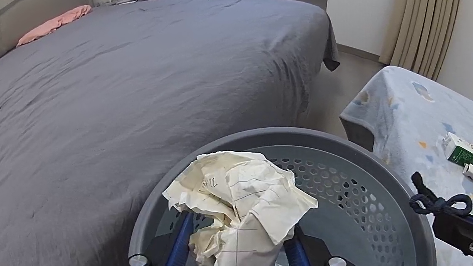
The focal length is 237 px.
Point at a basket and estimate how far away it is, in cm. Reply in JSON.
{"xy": [371, 169], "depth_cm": 22.4}
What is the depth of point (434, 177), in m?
0.229
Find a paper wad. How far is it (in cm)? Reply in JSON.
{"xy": [240, 203], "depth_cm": 10.4}
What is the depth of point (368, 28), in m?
1.515
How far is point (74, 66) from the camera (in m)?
0.415
